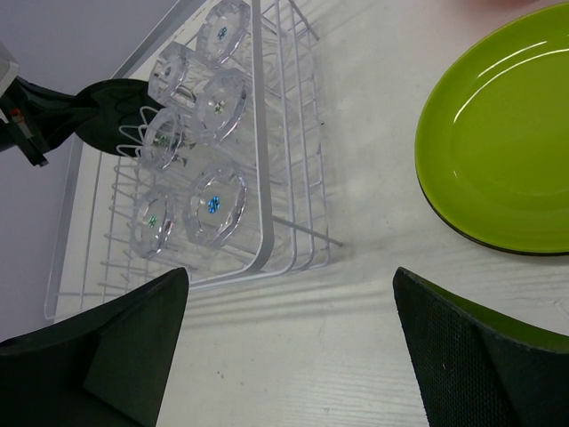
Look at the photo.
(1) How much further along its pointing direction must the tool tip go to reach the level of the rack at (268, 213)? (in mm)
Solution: 54 millimetres
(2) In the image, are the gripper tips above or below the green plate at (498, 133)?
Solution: below
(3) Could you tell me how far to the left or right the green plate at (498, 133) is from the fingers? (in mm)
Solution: right 136 millimetres
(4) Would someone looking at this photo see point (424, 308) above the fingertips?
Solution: no
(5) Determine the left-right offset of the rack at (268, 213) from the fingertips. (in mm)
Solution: left 13 millimetres
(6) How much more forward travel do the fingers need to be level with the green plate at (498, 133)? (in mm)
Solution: 106 millimetres
